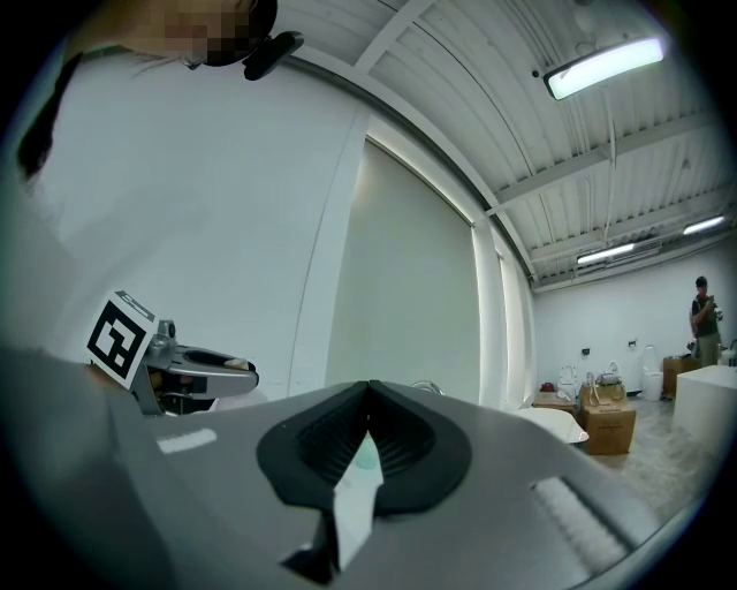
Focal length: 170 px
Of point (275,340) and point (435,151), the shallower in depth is point (275,340).
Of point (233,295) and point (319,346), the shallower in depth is point (233,295).
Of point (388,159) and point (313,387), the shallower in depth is point (313,387).
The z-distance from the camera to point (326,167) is 574mm.
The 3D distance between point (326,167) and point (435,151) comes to 1367mm.
